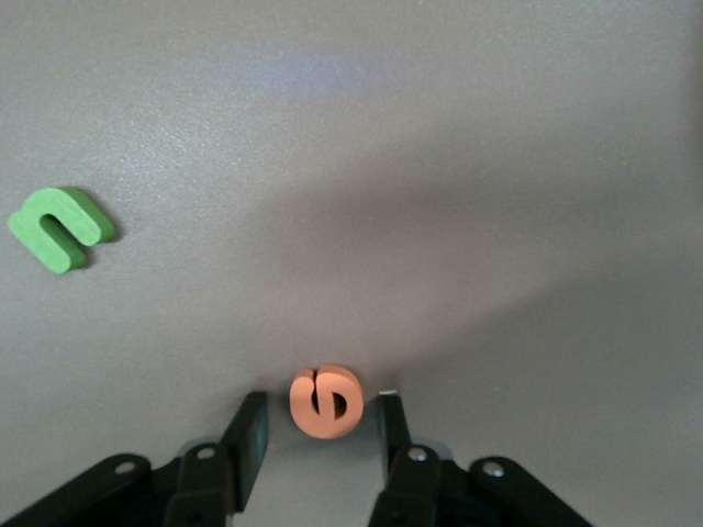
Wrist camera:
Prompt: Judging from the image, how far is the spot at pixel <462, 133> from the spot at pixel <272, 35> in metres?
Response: 0.067

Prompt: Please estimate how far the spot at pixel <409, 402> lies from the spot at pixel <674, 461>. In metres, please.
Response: 0.104

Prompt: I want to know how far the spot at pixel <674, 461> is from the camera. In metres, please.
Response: 0.160

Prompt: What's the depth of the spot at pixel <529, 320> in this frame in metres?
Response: 0.149

